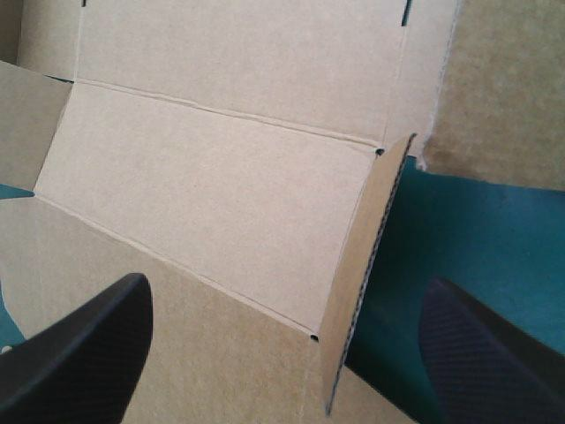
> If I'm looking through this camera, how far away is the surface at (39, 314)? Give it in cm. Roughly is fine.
About 42 centimeters from the camera.
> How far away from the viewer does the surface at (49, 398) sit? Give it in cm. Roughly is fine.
About 7 centimeters.
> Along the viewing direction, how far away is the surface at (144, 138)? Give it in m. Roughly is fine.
Roughly 0.33 meters.
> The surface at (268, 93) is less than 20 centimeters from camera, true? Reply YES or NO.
NO
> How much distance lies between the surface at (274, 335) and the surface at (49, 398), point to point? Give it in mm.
Approximately 198 millimeters.
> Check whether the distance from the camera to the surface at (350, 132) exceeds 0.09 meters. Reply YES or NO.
YES
